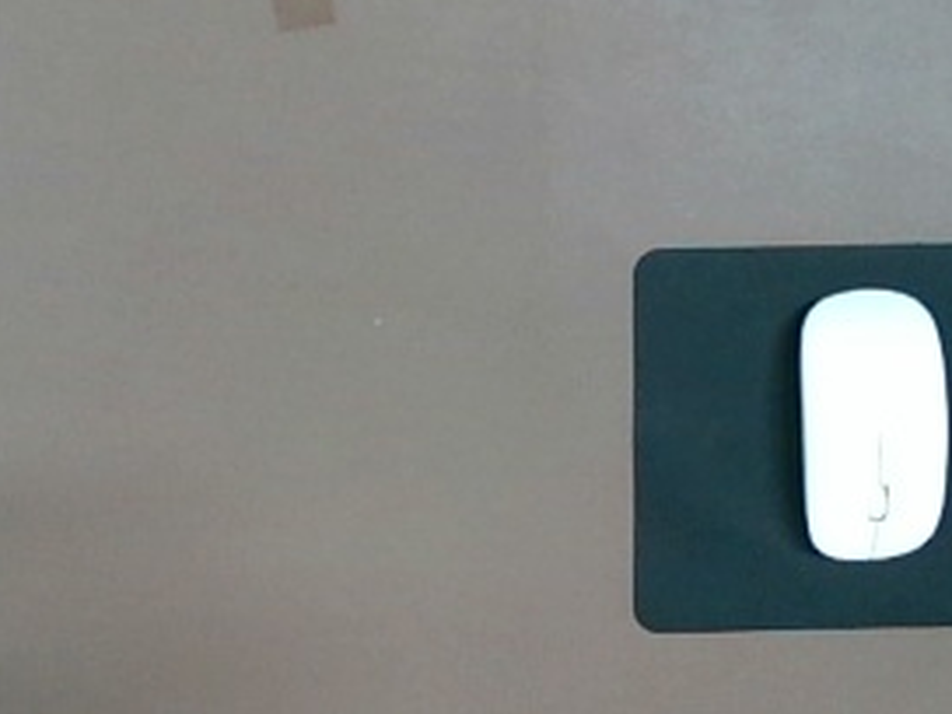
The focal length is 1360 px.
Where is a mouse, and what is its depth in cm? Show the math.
Position in the image: (876, 379)
Opposite edges: (870, 288), (879, 557)
Apparent span = sqrt((879 - 870)^2 + (557 - 288)^2) = 269 px
True span ≈ 11.0 cm
Depth = focal length * true span / apparent span = 1360 * 11.0 / 269 = 55.6 cm
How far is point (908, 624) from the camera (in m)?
0.576
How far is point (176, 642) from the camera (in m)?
0.578
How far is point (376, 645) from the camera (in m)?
0.578
